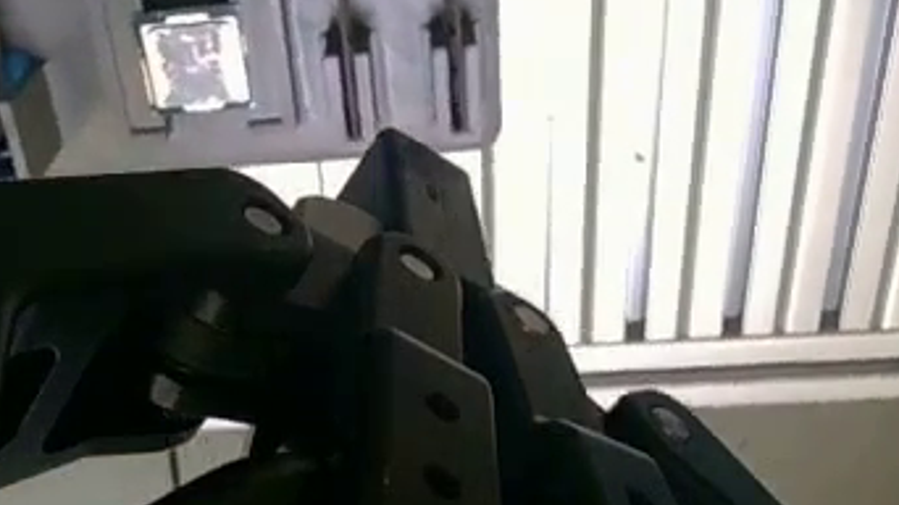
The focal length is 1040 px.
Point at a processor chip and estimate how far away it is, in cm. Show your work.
Location: (193, 48)
Edges: (146, 69), (245, 55)
Span in pixels = sqrt((245 - 146)^2 + (69 - 55)^2) = 100 px
Physical span ≈ 3.4 cm
Depth = focal length * physical span / span in pixels = 1040 * 3.4 / 100 = 35.4 cm
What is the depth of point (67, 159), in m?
0.382
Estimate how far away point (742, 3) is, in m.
0.358
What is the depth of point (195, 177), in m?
0.112
